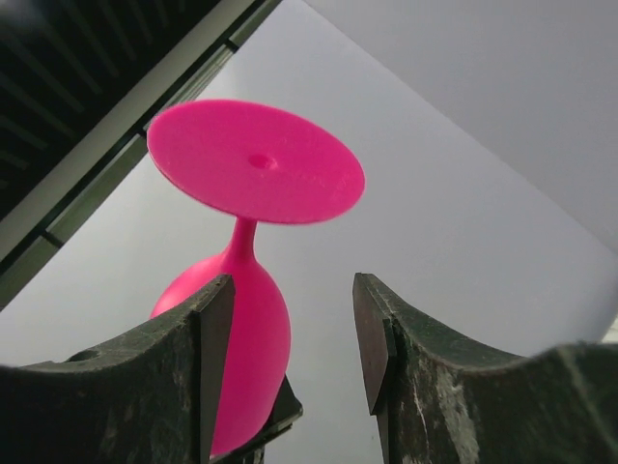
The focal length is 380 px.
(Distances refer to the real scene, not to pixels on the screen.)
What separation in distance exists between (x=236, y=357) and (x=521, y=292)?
0.76m

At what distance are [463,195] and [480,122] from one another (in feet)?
0.48

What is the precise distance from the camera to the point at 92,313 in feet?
2.15

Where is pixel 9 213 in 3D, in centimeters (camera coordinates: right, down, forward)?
(-185.7, -12.7, 231.2)

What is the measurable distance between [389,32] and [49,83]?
1990 millimetres

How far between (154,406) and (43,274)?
72.8 centimetres

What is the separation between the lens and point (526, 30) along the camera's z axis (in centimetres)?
53.3

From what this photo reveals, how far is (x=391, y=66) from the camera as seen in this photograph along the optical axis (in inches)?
30.61

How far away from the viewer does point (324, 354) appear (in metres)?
0.71

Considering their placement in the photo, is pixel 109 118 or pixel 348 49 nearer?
pixel 348 49

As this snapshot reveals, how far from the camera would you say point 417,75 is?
751 mm

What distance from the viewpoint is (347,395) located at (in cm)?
70.7

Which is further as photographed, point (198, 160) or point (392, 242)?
point (392, 242)

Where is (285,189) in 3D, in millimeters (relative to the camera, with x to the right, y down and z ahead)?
(-9, -15, 128)

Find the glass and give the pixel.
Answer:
(256, 159)

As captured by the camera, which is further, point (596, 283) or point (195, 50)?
point (195, 50)

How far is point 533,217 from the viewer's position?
794mm

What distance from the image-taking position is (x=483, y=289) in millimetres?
763
